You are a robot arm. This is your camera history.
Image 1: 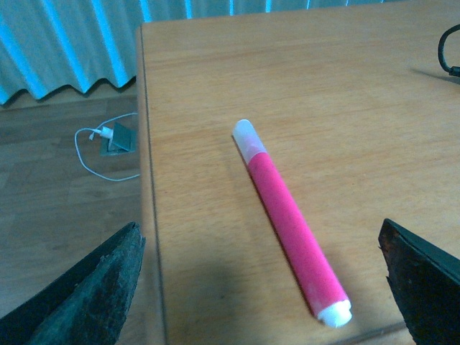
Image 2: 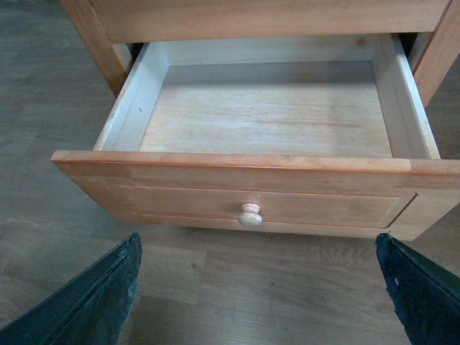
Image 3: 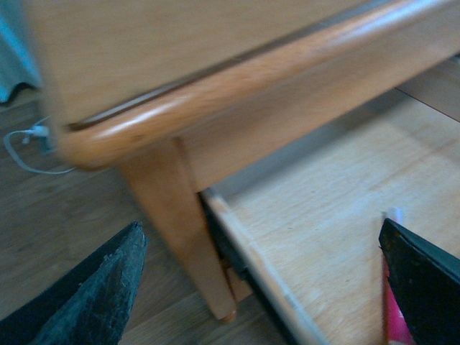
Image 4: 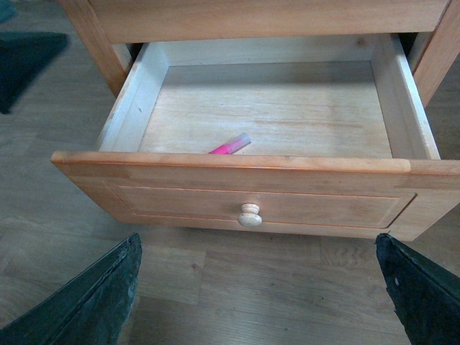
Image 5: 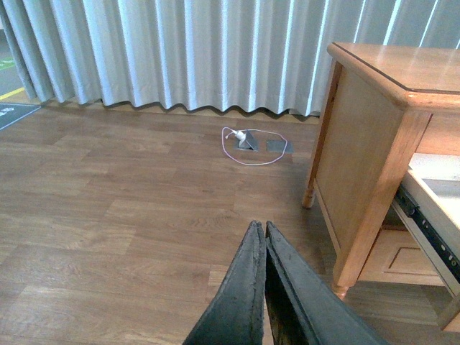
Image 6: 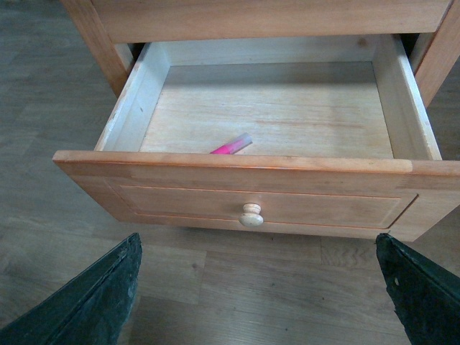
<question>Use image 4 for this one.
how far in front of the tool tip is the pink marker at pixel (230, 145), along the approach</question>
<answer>about 26.9cm</answer>
